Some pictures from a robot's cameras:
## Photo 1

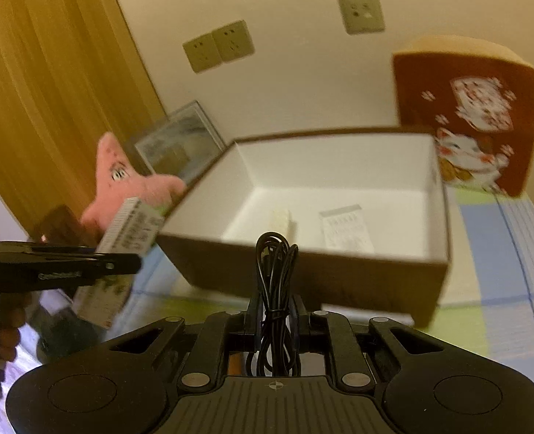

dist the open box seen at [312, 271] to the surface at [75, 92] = 22.9 inches
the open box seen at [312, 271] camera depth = 9.6 inches
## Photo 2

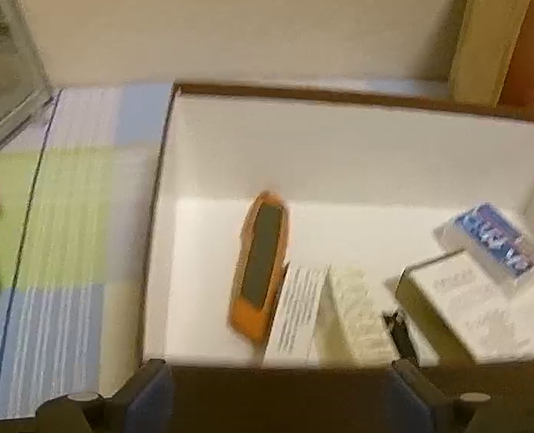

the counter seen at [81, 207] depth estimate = 18.7 inches
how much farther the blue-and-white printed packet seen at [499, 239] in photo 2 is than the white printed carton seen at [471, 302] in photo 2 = 2.4 inches
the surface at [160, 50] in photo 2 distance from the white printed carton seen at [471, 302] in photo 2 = 16.8 inches
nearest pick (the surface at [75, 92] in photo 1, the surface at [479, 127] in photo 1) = The surface at [479, 127] in photo 1
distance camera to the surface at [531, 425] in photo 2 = 3.3 inches
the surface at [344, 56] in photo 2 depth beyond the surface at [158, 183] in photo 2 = 13.3 inches
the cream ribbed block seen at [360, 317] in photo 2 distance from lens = 14.2 inches
